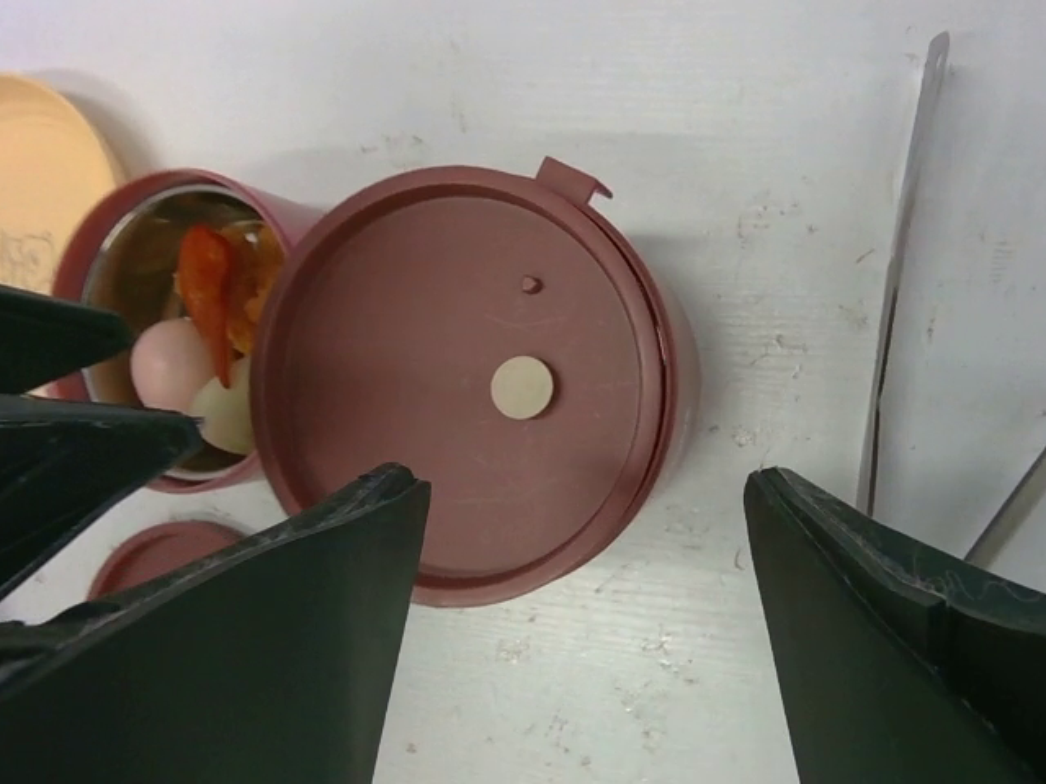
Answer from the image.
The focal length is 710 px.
Input: What displacement of the shallow yellow plate at <12, 164>, in camera-frame left/right, up/down and forward/back, would make it coincide with the pinkish egg at <170, 360>? (in inches) Roughly is fine.
Output: right by 6, down by 5, back by 3
Input: The pinkish egg stays where it is. Does the maroon lid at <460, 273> need to be moved left or right to reach it?
Output: left
Input: Does the maroon lid have a width above 8 in?
Output: no
Input: Is the maroon lid supposed to come closer to the camera or go farther from the camera to get to the shallow yellow plate at <12, 164>?
Output: farther
